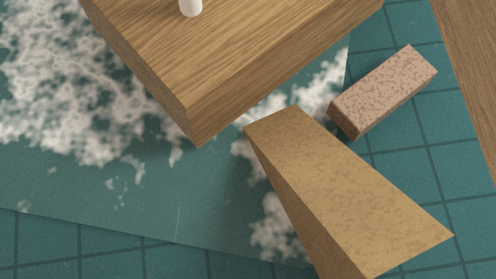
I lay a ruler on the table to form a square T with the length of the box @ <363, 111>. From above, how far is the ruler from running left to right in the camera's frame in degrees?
51
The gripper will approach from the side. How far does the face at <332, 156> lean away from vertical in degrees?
50
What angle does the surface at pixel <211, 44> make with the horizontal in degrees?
0
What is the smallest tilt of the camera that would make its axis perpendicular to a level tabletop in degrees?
21
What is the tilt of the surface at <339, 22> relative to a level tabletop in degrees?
90
